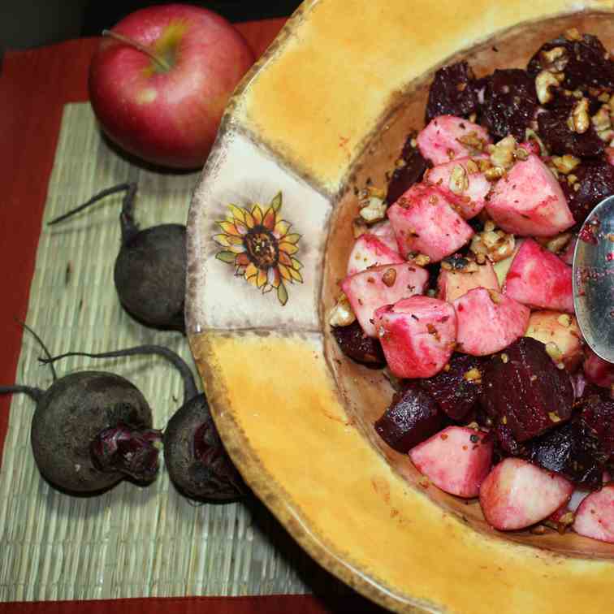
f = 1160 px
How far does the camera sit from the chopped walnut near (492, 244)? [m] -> 0.449 meters
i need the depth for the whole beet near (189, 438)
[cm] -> 50.0 centimeters
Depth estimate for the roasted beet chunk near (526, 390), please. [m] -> 0.414 meters
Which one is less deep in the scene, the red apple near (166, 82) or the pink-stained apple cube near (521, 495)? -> the pink-stained apple cube
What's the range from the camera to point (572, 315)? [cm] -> 44.6 centimeters
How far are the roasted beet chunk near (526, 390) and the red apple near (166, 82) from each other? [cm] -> 23.6 centimeters
